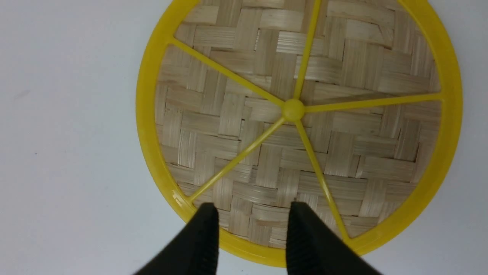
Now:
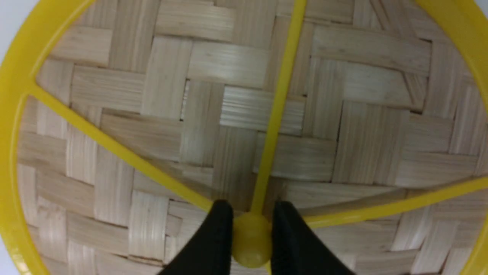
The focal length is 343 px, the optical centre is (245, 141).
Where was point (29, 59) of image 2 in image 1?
[172, 24]
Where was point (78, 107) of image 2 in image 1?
[197, 48]
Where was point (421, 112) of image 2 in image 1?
[390, 48]
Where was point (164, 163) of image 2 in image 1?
[243, 75]
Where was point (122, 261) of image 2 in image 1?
[214, 139]
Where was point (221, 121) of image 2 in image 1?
[277, 50]
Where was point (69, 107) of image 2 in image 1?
[192, 48]
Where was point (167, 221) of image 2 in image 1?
[243, 110]
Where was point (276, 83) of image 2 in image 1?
[307, 29]
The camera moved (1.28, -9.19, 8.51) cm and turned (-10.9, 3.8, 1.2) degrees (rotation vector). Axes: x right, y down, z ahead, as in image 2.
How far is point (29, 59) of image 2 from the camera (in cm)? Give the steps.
Match in image 1: (172, 24)
Lens distortion: small
Corrected for the turn = (172, 24) rotated by (10.9, -3.8, -1.2) degrees = (137, -56)
Disparity in y = -56 - 59 = -115 px
Pixels from centre = -56 - 141 = -197 px
Depth = (focal length · move down - pixels from centre · move ahead) / disparity = (343 · (-9.19) - (-197) · 8.51) / (-115) = (-3152.17 - (-1676.47)) / (-115) = -1475.7 / (-115) = 12.8 cm
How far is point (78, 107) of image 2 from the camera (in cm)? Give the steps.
Match in image 1: (197, 48)
Lens distortion: small
Corrected for the turn = (197, 48) rotated by (10.9, -3.8, -1.2) degrees = (166, -27)
Disparity in y = -27 - 107 = -134 px
Pixels from centre = -27 - 141 = -168 px
Depth = (focal length · move down - pixels from centre · move ahead) / disparity = (343 · (-9.19) - (-168) · 8.51) / (-134) = (-3152.17 - (-1429.68)) / (-134) = -1722.49 / (-134) = 12.9 cm
